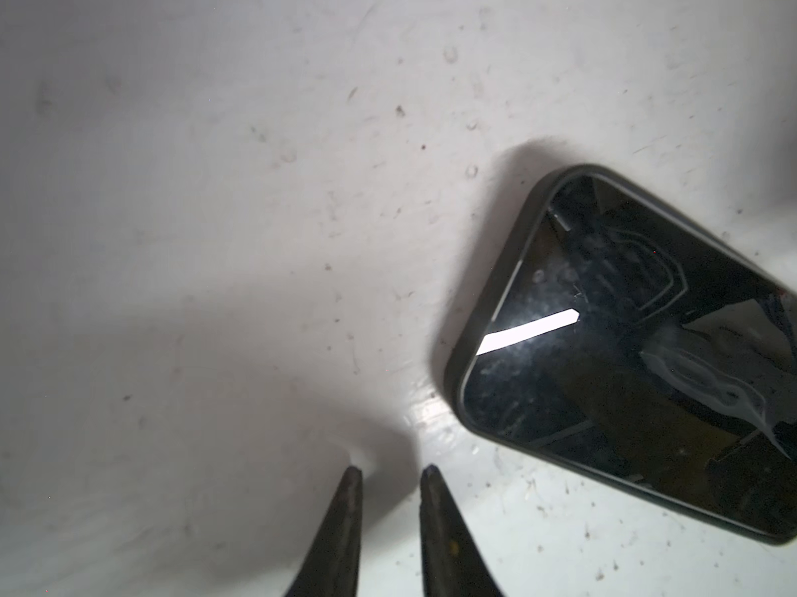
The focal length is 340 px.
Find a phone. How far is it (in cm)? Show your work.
Location: (639, 361)
Edge pixels: (613, 485), (729, 249)
Span in pixels = √((729 − 613)² + (485 − 249)²) = 263 px
True span ≈ 7.7 cm
Distance = focal length × true span ÷ span in pixels = 340 × 7.7 ÷ 263 = 10.0 cm
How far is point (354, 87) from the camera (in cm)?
8.3
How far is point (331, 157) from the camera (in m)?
0.084
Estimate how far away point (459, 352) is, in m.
0.096
